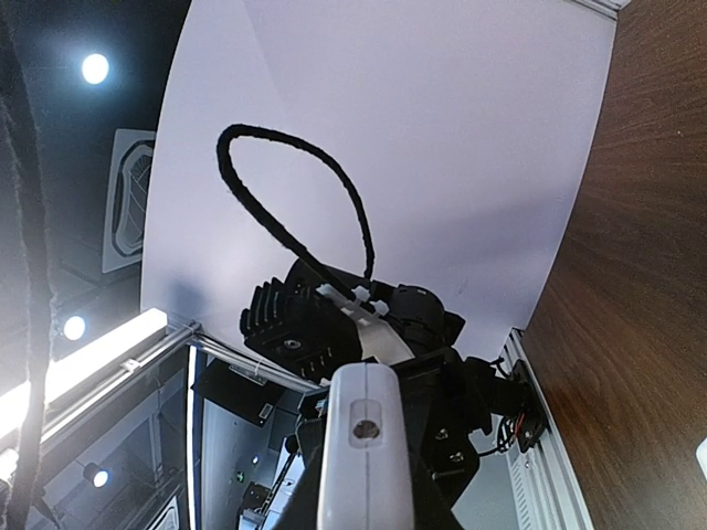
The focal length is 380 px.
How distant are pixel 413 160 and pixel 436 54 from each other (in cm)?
22.0

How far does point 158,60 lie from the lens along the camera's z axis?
1886 mm

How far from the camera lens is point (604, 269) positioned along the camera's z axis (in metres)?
0.44

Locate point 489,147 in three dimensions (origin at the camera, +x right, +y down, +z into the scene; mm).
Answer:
(251, -220, 664)

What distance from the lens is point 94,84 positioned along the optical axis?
156.0cm

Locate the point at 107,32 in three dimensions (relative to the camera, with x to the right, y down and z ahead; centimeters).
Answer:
(-141.8, -130.1, 150.7)

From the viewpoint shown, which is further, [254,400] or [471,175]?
[254,400]

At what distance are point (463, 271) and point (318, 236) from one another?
0.993 ft

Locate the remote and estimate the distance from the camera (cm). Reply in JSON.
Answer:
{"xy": [360, 453], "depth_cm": 6.8}

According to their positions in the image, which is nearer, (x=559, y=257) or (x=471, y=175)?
(x=559, y=257)

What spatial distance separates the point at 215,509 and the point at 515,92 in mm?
5540

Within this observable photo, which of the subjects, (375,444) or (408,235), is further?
(408,235)

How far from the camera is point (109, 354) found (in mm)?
612

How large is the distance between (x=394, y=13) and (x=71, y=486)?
389.1cm

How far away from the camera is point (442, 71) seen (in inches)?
25.40

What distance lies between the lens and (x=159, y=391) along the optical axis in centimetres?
333.4

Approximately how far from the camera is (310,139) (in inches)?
28.50

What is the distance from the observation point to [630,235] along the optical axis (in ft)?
1.28
